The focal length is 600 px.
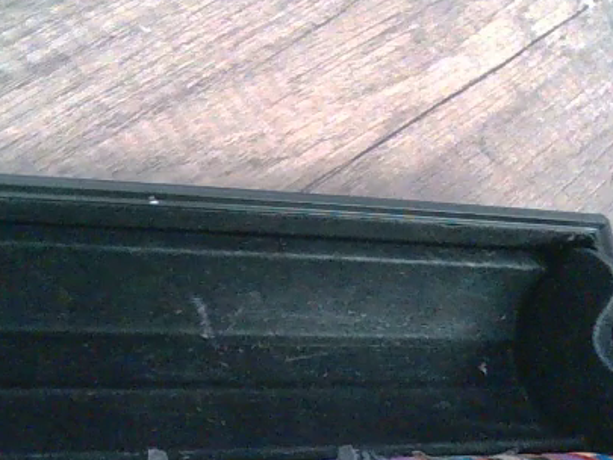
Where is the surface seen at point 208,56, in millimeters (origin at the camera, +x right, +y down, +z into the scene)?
(-30, -52, 179)

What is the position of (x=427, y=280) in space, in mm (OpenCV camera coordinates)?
(29, 13, 148)

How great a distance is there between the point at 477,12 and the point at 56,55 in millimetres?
145

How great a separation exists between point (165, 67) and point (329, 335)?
91 mm

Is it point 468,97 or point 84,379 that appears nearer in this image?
point 84,379

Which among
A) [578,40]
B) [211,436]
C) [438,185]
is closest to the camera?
[211,436]

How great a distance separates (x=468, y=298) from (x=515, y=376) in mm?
26

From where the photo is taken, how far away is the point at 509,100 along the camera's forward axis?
208 millimetres

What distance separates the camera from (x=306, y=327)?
5.69 inches

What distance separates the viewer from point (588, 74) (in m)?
0.225

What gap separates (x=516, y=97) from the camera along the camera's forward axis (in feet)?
0.688

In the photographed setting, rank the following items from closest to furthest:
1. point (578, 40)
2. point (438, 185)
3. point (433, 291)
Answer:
point (433, 291) < point (438, 185) < point (578, 40)

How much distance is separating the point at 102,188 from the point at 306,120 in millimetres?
79

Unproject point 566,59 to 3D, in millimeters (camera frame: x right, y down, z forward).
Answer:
(92, -60, 225)

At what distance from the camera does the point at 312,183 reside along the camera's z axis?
0.566 feet

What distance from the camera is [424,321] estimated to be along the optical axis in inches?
5.99

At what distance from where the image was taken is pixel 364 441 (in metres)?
0.131

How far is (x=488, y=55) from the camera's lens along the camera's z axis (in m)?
0.214

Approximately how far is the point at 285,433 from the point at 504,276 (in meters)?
0.068

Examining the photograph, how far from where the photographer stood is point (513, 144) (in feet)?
0.660

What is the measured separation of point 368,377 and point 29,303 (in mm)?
82

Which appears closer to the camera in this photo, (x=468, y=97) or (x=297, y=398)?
(x=297, y=398)
